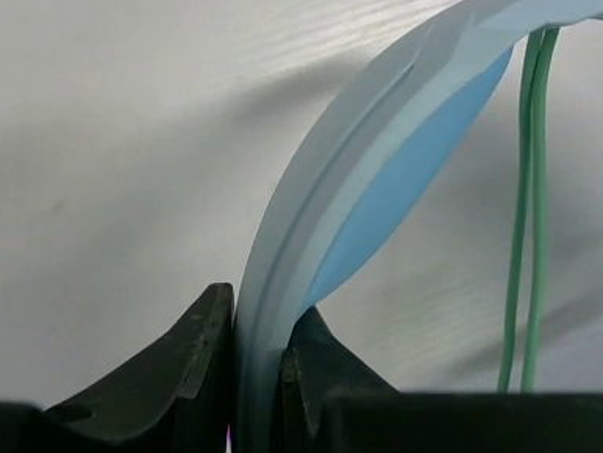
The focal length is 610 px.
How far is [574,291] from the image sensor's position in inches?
11.06

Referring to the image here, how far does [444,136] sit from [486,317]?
0.583 ft

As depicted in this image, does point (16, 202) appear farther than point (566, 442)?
Yes

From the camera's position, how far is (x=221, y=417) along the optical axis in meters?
0.113

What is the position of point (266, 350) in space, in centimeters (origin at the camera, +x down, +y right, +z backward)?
(2.2, -0.6, -10.7)

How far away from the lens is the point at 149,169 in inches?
9.64

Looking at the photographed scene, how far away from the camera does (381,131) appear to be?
0.343ft

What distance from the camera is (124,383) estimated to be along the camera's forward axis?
86 millimetres

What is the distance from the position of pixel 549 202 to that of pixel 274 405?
0.669 feet

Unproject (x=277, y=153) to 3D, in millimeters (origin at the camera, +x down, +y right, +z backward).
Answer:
(-30, -10, -251)

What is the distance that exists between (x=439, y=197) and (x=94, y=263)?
5.84 inches

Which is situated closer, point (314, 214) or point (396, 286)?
point (314, 214)

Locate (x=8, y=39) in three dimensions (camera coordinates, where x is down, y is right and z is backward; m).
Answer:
(-0.072, -0.113, -0.228)

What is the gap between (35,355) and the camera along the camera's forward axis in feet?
0.827

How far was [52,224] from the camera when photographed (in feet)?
0.798

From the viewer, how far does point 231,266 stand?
0.257 metres

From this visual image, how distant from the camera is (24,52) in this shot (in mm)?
230

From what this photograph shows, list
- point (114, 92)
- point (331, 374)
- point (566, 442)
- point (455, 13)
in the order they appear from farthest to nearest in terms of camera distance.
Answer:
point (114, 92), point (455, 13), point (331, 374), point (566, 442)

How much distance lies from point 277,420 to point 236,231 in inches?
5.95

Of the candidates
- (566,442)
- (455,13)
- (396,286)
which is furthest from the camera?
(396,286)

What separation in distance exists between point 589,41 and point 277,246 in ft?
0.706

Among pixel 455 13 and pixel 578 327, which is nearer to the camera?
pixel 455 13

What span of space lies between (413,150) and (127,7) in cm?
16.3
